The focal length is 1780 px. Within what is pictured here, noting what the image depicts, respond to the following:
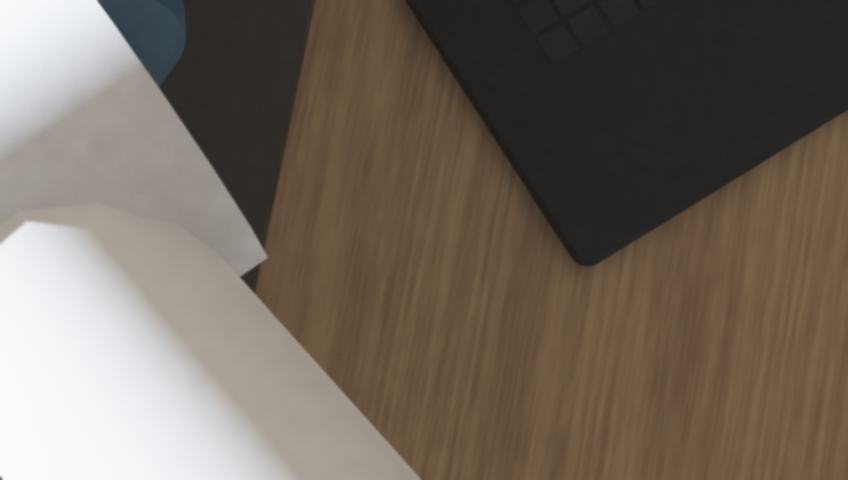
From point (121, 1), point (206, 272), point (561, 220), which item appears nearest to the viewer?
point (206, 272)

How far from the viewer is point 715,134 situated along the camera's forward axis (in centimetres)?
92.2

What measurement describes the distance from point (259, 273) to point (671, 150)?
0.222m

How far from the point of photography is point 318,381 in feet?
1.096

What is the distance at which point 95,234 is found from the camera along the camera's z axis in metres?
0.342

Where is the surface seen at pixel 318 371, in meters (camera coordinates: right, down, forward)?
(-0.020, 0.025, 0.342)

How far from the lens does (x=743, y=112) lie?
36.41 inches

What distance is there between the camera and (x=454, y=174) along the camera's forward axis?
930 mm

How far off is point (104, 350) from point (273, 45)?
1093 mm

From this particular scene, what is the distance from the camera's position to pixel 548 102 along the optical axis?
3.036 feet

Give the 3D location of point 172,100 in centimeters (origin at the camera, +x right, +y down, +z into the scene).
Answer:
(-14.4, -8.0, 102.3)

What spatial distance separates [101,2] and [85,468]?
19.7cm

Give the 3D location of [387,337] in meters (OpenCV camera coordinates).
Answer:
(-0.019, 0.050, 0.913)

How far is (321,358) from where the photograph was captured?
911mm

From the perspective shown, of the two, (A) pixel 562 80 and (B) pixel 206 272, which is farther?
(A) pixel 562 80

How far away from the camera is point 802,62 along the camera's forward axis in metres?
0.930

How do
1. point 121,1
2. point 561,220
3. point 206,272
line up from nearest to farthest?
1. point 206,272
2. point 121,1
3. point 561,220

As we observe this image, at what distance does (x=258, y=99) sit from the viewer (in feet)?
4.507

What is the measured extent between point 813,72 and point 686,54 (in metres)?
0.067

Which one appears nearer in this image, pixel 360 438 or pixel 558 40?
pixel 360 438

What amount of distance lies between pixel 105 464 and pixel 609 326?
2.023 feet

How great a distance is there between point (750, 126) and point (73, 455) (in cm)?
65.3
